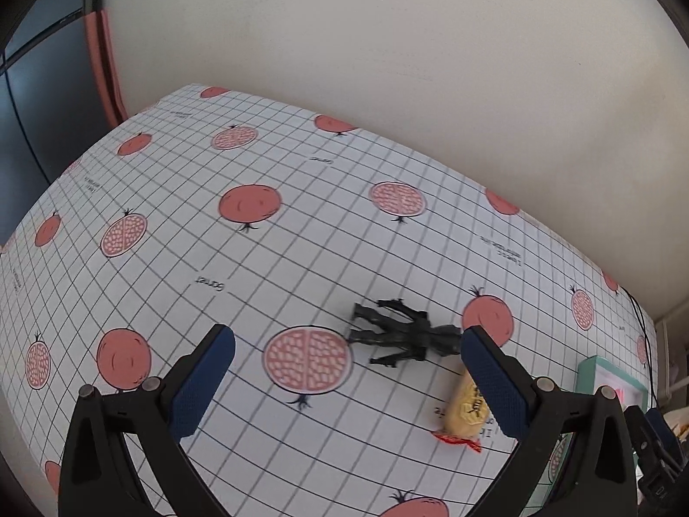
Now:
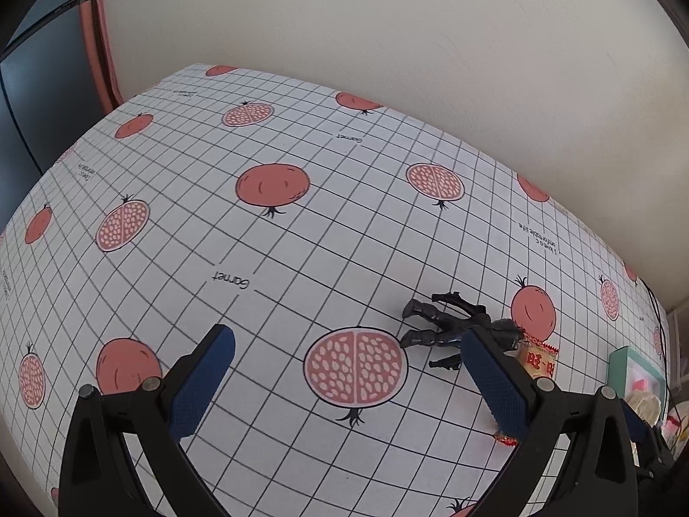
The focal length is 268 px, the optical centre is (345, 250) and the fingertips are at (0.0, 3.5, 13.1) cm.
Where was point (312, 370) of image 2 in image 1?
[270, 360]
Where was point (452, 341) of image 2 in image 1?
[394, 342]
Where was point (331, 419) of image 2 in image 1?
[283, 402]
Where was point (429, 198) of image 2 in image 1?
[389, 214]
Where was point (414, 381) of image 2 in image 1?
[358, 375]
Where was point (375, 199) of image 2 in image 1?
[337, 216]
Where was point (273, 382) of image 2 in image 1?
[237, 367]
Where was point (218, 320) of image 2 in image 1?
[198, 316]
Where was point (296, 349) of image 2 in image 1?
[258, 342]
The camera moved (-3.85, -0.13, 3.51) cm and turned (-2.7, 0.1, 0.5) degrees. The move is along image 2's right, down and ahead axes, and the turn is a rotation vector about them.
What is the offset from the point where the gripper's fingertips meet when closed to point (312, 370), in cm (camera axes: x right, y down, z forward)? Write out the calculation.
In image 1: (270, 360)
Lens distortion: too large to triangulate
Depth ≈ 16.8 cm
Right of the camera ≈ -2.3 cm
Down from the camera ≈ 8.2 cm
From the fingertips = (right, down, depth) - fingertips = (-2.3, 8.2, 16.8) - (0.0, 3.5, 13.1) = (-2.3, 4.7, 3.7) cm
Is that point where the fingertips would close? no
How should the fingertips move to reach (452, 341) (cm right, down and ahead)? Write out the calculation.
In image 1: (394, 342)
Lens distortion: too large to triangulate
Depth ≈ 17.5 cm
Right of the camera ≈ 7.7 cm
Down from the camera ≈ 6.6 cm
From the fingertips = (right, down, depth) - fingertips = (7.7, 6.6, 17.5) - (0.0, 3.5, 13.1) = (7.7, 3.1, 4.4) cm
Is that point where the fingertips would close? no
